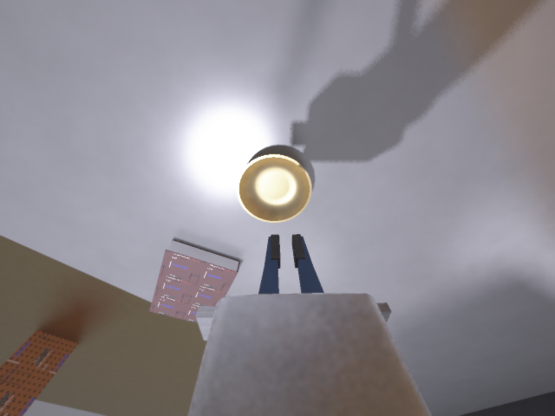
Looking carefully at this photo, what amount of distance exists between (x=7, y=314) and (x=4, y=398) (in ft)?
1.949

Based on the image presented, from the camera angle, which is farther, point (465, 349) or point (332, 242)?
point (465, 349)

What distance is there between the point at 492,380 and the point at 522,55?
0.891 metres

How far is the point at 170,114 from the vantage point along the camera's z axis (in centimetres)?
24.0

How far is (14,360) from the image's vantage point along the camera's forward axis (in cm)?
159.9

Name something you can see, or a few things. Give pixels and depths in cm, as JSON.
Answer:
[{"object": "book", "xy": [192, 280], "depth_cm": 34.7}, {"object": "bowl", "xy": [274, 188], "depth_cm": 28.5}]

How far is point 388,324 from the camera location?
18.30 inches

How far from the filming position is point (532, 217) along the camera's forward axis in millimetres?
318

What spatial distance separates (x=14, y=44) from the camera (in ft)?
0.677

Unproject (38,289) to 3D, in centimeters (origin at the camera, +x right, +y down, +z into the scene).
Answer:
(-177.9, 60.4, 151.3)

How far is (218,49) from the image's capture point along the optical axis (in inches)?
8.25

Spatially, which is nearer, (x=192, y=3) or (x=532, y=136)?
(x=192, y=3)

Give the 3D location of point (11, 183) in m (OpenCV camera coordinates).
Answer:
(-0.370, -0.034, 0.283)

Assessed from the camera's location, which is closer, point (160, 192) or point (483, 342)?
point (160, 192)

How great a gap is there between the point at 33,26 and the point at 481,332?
35.92 inches

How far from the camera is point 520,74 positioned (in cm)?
22.2

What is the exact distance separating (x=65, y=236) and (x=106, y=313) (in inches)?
74.68

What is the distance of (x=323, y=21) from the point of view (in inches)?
7.83
